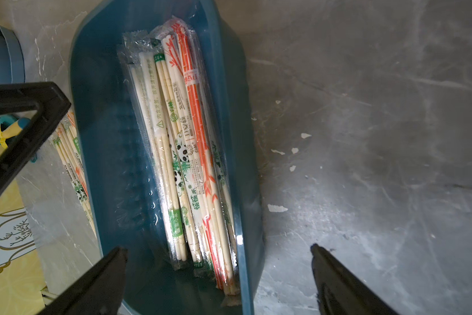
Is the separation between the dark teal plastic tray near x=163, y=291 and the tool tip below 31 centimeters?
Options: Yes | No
Yes

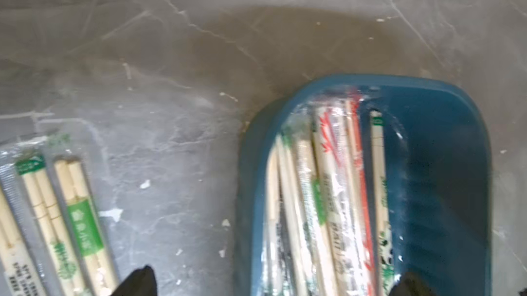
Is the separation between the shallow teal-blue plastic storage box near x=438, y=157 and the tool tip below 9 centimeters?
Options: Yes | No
No

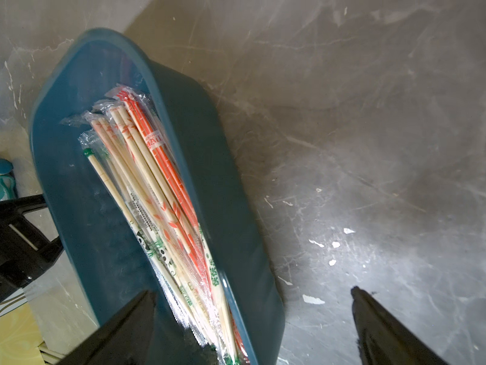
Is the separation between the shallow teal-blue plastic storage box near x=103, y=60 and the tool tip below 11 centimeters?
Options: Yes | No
No

